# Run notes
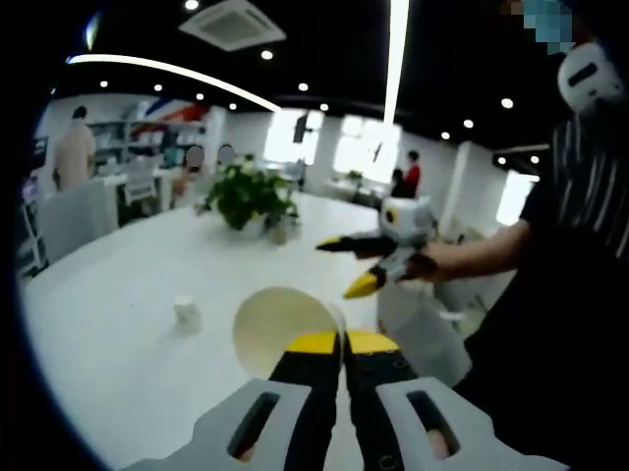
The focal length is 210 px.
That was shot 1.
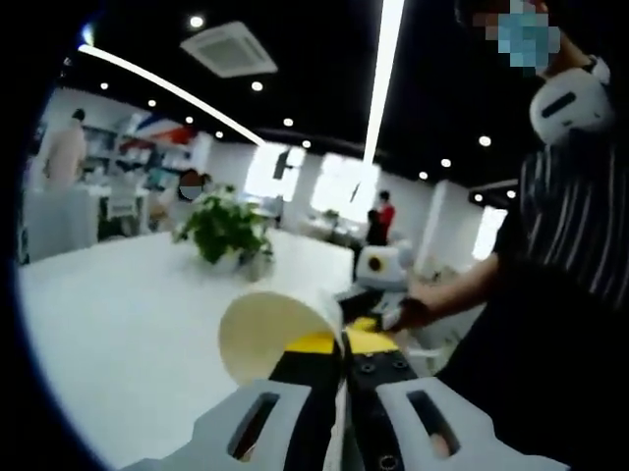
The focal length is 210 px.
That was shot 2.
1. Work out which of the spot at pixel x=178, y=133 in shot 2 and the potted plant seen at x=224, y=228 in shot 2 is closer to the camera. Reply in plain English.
The potted plant seen at x=224, y=228 in shot 2 is closest.
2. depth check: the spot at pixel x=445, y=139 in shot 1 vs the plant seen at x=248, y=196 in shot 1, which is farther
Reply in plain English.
It's the spot at pixel x=445, y=139 in shot 1.
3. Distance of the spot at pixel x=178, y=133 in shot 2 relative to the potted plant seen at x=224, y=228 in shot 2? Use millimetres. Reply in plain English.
That's roughly 5719 millimetres.
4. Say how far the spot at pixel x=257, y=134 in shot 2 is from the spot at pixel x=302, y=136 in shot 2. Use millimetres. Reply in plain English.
I get 1404 millimetres.
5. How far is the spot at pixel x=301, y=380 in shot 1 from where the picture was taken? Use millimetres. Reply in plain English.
66 millimetres from the camera.
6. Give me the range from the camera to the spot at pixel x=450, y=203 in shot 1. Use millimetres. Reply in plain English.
Its depth is about 4664 millimetres.
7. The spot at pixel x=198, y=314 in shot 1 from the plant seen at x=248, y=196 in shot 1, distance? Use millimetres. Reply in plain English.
Looks like 474 millimetres.
